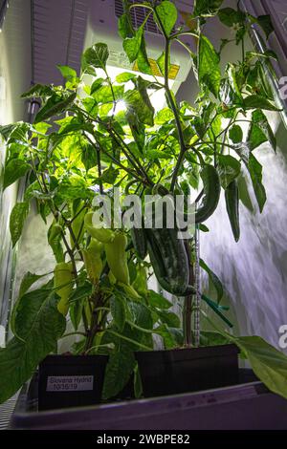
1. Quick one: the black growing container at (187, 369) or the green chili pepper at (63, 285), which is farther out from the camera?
The green chili pepper, by depth.
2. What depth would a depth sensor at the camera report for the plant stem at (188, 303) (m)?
I'd estimate 0.537 m.
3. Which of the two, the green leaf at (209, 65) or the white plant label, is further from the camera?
The farther one is the green leaf.
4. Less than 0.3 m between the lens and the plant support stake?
no
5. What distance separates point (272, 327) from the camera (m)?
Its depth is about 0.650 m.
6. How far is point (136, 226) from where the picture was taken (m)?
0.549 m or so.
